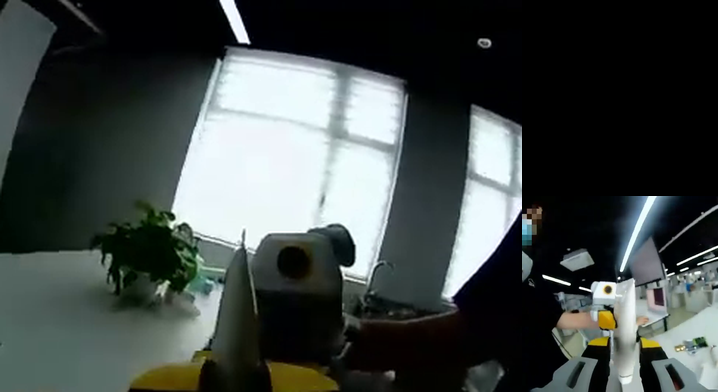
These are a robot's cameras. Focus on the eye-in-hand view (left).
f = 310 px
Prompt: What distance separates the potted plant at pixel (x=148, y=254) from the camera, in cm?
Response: 99.9 cm, roughly.

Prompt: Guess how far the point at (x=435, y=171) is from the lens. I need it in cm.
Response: It's about 233.7 cm away.

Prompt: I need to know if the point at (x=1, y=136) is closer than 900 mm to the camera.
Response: No

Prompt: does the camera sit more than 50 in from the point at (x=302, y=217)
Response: Yes

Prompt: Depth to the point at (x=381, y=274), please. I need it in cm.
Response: The depth is 231.6 cm.

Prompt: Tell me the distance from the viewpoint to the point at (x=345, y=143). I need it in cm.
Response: Roughly 254.8 cm.

